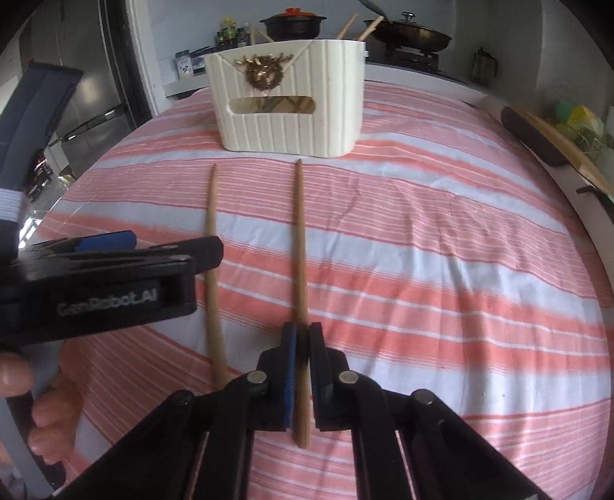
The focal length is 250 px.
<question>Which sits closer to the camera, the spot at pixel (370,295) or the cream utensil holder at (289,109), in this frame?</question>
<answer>spot at pixel (370,295)</answer>
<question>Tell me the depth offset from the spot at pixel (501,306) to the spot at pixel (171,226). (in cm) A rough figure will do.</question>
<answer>6</answer>
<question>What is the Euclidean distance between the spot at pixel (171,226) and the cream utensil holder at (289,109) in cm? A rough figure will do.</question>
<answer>16</answer>
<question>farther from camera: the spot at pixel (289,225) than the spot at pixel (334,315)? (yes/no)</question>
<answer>yes</answer>
